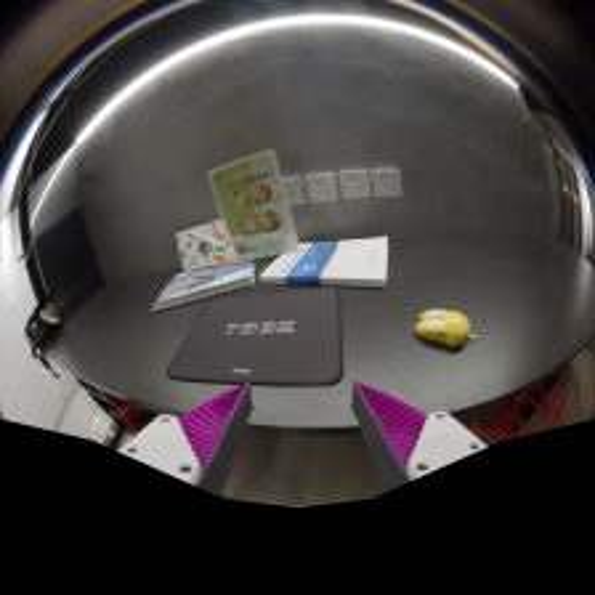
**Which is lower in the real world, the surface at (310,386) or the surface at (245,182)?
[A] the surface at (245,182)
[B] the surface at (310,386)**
[B] the surface at (310,386)

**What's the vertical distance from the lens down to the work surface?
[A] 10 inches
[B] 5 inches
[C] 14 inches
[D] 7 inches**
[A] 10 inches

